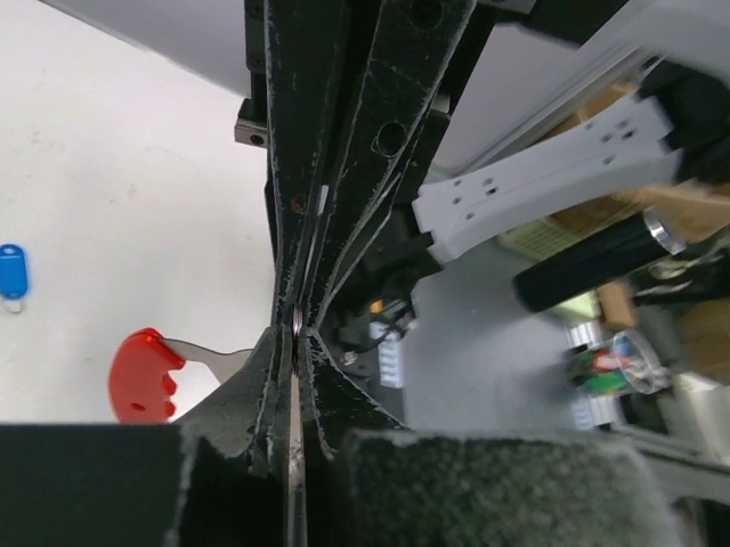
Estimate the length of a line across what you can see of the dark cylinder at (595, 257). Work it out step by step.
Physical span: about 6.5 cm
Endpoints: (587, 238), (605, 281)
Apparent span = sqrt((605 - 587)^2 + (281 - 238)^2) = 47 px
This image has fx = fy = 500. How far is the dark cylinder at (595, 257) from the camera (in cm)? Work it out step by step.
Depth = focal length * physical span / apparent span = 500 * 6.5 / 47 = 69.1 cm
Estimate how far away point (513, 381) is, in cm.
67.2
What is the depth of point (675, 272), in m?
3.011
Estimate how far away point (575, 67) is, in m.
0.697
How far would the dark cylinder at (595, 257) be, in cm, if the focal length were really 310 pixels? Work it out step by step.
Depth = focal length * physical span / apparent span = 310 * 6.5 / 47 = 42.9 cm
